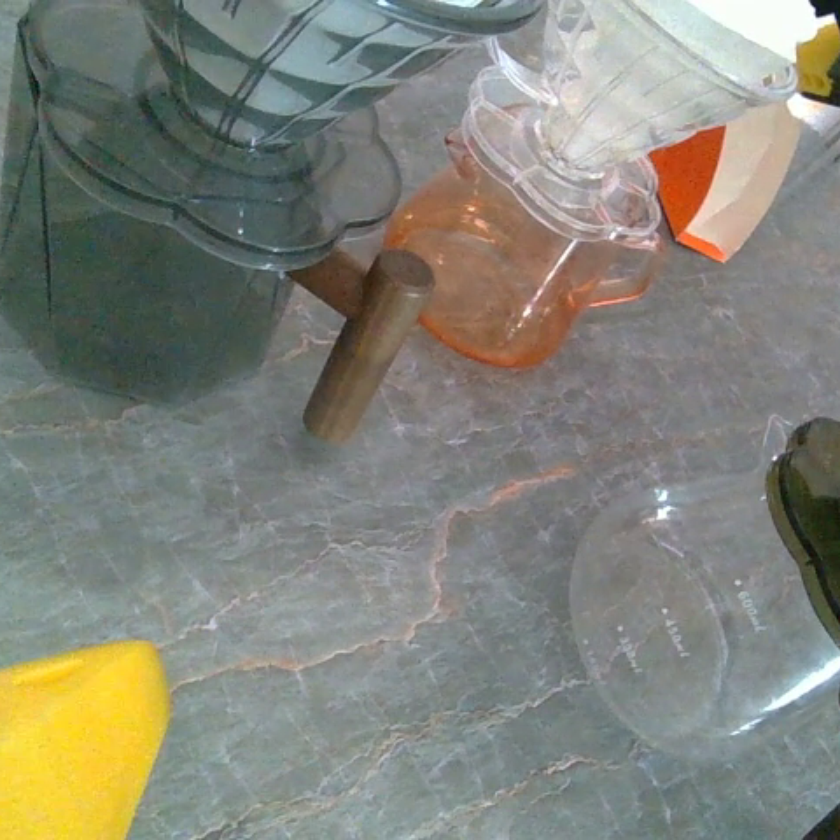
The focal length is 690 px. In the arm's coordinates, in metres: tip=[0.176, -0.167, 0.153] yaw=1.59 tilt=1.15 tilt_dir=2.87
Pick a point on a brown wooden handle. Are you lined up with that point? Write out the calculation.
Brown wooden handle: at (368, 342)
Where the gripper would land if it went straight down: (233, 791)
Offset right in the image ≈ -0.001 m
Offset up in the image ≈ 0.117 m
Image right, in the arm's axes = (cos(yaw), sin(yaw)) = (cos(1.59), sin(1.59)) = (-0.019, 1.000)
Image up, in the arm's axes = (-sin(yaw), cos(yaw)) = (-1.000, -0.019)
Move = offset right · image right + offset up · image up = -0.001 · (-0.019, 1.000) + 0.117 · (-1.000, -0.019) = (-0.117, -0.003) m
New position = tip + move = (0.176, -0.167) + (-0.117, -0.003) = (0.059, -0.170) m
Length of the move = √((-0.117)² + (-0.003)²) = 0.117 m
Lined up (within 0.02 m)? 0.117 ≥ 0.02, so no
